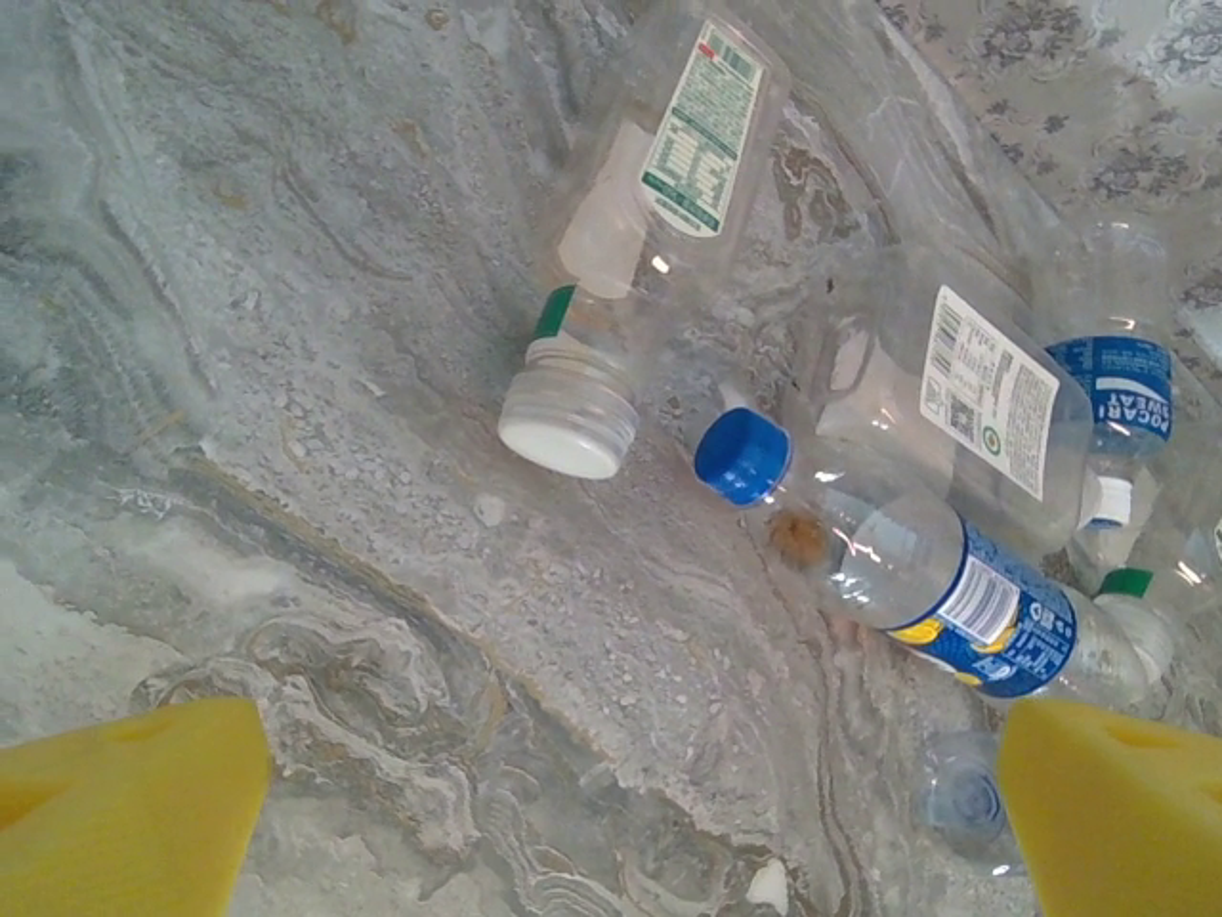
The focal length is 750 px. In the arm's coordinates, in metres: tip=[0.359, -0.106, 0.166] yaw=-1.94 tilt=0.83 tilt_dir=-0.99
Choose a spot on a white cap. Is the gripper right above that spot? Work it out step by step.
White cap: pixel (566, 421)
Going straight down, the gripper lands at: (356, 668)
Gap right in the image ≈ 0.043 m
Gap up in the image ≈ 0.069 m
Image right, in the arm's axes = (cos(yaw), sin(yaw)) = (cos(-1.94), sin(-1.94)) = (-0.361, -0.933)
Image up, in the arm's axes = (-sin(yaw), cos(yaw)) = (0.933, -0.361)
Move = gap right × image right + gap up × image up = 0.043 × (-0.361, -0.933) + 0.069 × (0.933, -0.361) = (0.049, -0.065) m
New position = tip + move = (0.359, -0.106) + (0.049, -0.065) = (0.408, -0.171) m
Length of the move = √(0.049² + (-0.065)²) = 0.081 m
Lined up (within 0.02 m)? 0.081 ≥ 0.02, so no
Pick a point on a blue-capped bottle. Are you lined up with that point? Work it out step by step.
Blue-capped bottle: pixel (875, 549)
Going straight down, the gripper lands at: (356, 668)
Gap right in the image ≈ 0.165 m
Gap up in the image ≈ 0.037 m
Image right, in the arm's axes = (cos(yaw), sin(yaw)) = (cos(-1.94), sin(-1.94)) = (-0.361, -0.933)
Image up, in the arm's axes = (-sin(yaw), cos(yaw)) = (0.933, -0.361)
Move = gap right × image right + gap up × image up = 0.165 × (-0.361, -0.933) + 0.037 × (0.933, -0.361) = (-0.025, -0.167) m
New position = tip + move = (0.359, -0.106) + (-0.025, -0.167) = (0.334, -0.273) m
Length of the move = √((-0.025)² + (-0.167)²) = 0.169 m
Lined up (within 0.02 m)? 0.169 ≥ 0.02, so no
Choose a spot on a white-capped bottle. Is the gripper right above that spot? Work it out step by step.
White-capped bottle: pixel (669, 161)
Going straight down, the gripper lands at: (356, 668)
Gap right in the image ≈ 0.068 m
Gap up in the image ≈ 0.149 m
Image right, in the arm's axes = (cos(yaw), sin(yaw)) = (cos(-1.94), sin(-1.94)) = (-0.361, -0.933)
Image up, in the arm's axes = (-sin(yaw), cos(yaw)) = (0.933, -0.361)
Move = gap right × image right + gap up × image up = 0.068 × (-0.361, -0.933) + 0.149 × (0.933, -0.361) = (0.114, -0.117) m
New position = tip + move = (0.359, -0.106) + (0.114, -0.117) = (0.473, -0.223) m
Length of the move = √(0.114² + (-0.117)²) = 0.163 m
Lined up (within 0.02 m)? 0.163 ≥ 0.02, so no
